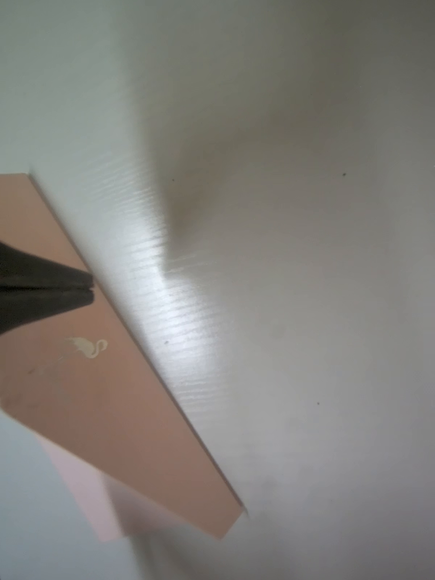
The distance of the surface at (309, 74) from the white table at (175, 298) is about 11.0 cm.
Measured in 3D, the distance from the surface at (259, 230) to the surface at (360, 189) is 4.0 cm.
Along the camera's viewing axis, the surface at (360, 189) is 9.6 cm out.
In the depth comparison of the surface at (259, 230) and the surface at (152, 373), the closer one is the surface at (259, 230).
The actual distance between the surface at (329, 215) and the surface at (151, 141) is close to 8.7 cm.
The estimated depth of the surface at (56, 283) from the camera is 7.4 cm.
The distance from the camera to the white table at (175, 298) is 12.8 cm.
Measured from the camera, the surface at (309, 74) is 9.5 cm away.
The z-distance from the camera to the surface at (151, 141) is 11.9 cm.
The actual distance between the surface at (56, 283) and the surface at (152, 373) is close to 7.9 cm.
